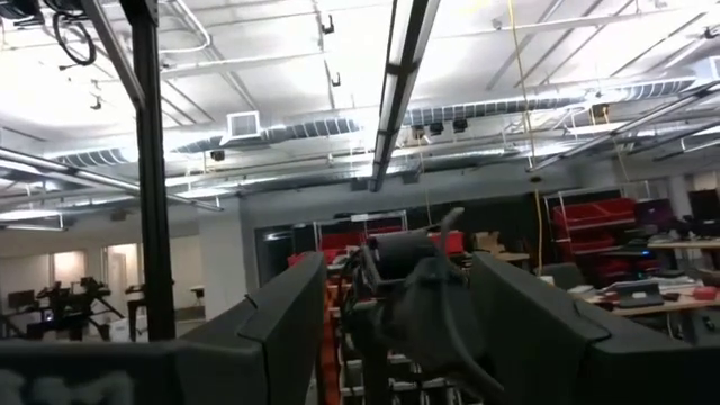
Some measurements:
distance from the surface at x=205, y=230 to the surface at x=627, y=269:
537 cm
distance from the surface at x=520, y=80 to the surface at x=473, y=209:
173 cm
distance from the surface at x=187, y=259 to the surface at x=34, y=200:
191 cm
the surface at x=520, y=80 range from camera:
402 cm
